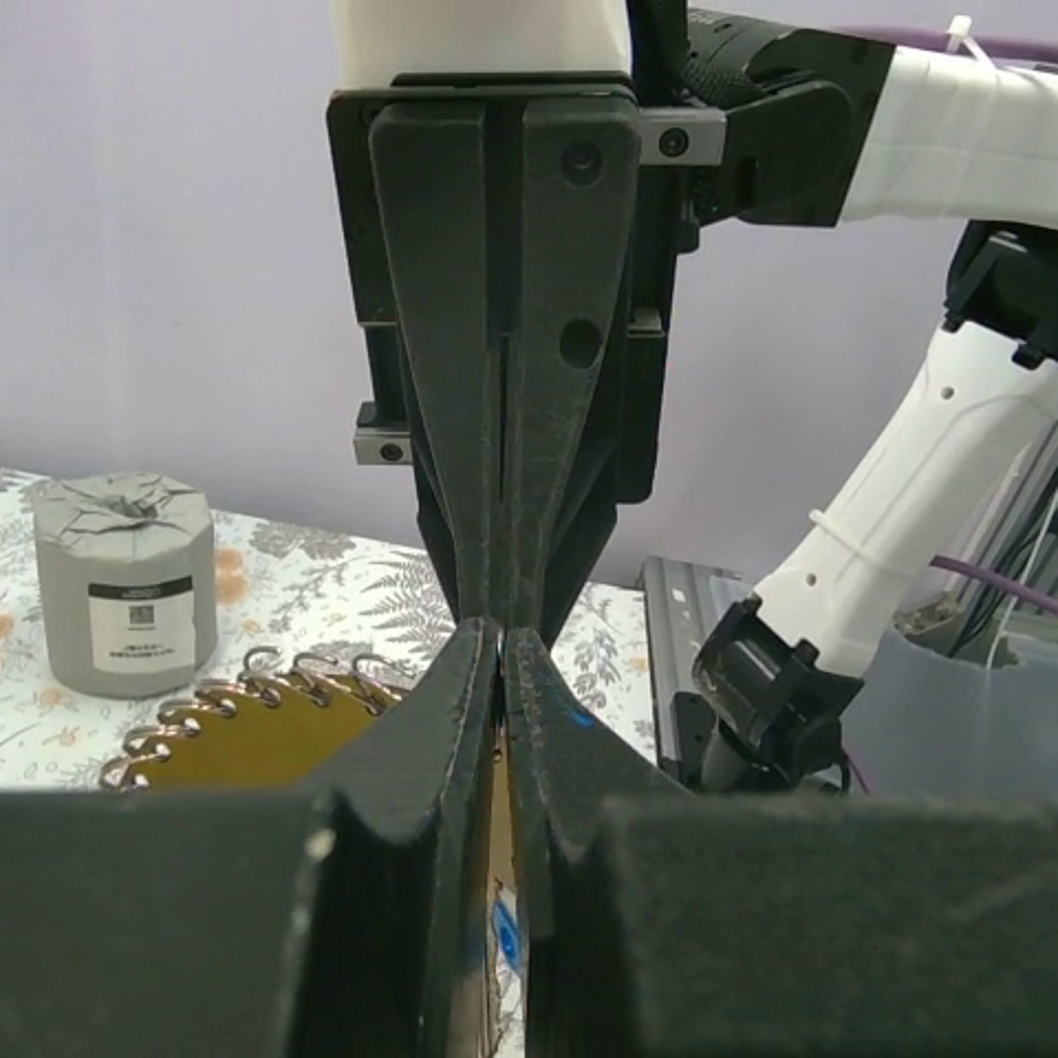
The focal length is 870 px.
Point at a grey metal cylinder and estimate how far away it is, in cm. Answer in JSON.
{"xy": [126, 580], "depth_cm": 51.9}
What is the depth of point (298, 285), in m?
0.708
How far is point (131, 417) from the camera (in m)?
0.780
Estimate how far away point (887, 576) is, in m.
0.462
